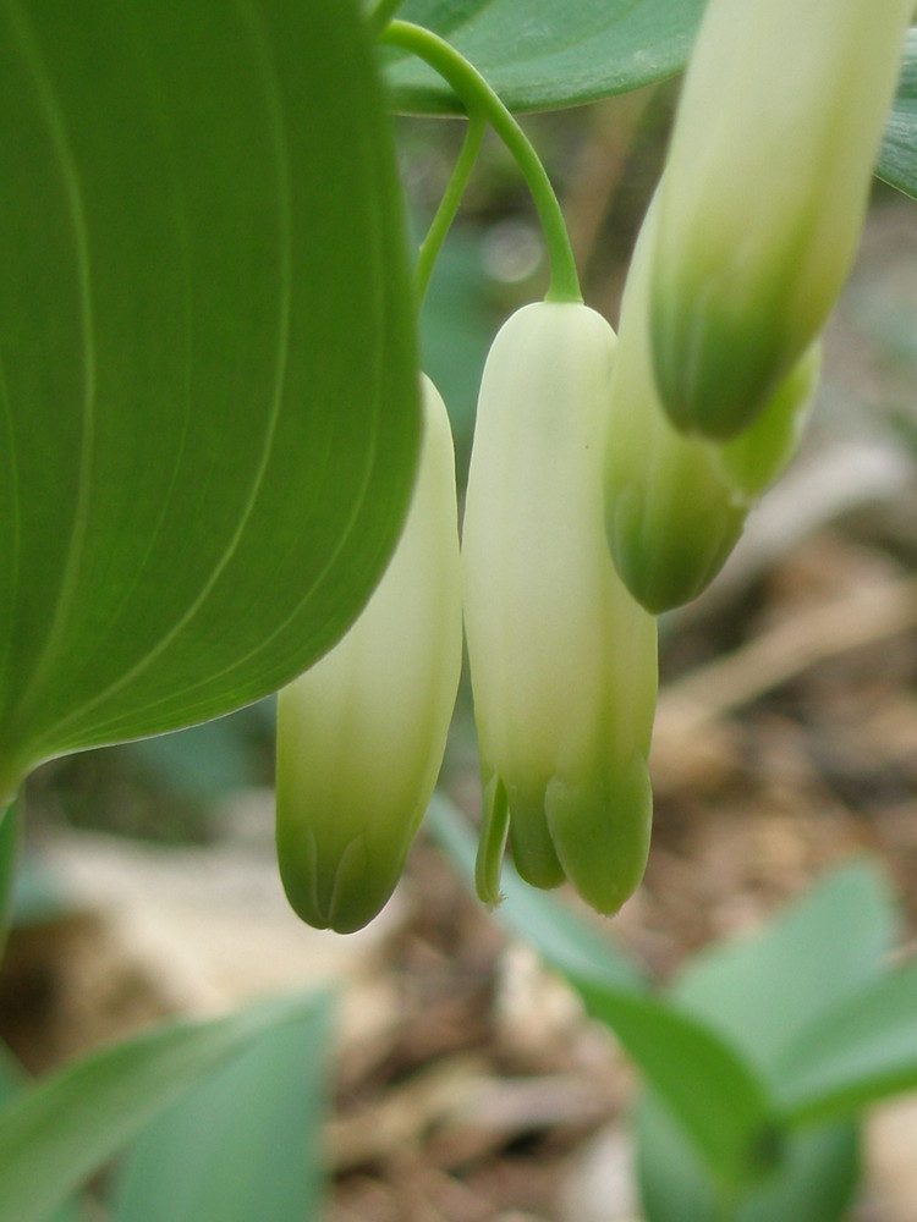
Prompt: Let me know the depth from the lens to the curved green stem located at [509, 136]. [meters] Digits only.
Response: 0.073

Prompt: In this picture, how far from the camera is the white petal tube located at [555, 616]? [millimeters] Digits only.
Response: 73

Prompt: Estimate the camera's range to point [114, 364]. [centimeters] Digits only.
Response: 6.3

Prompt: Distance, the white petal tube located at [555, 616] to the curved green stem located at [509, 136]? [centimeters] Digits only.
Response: 1.7

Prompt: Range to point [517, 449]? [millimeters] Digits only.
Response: 73

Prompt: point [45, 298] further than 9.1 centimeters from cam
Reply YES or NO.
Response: NO

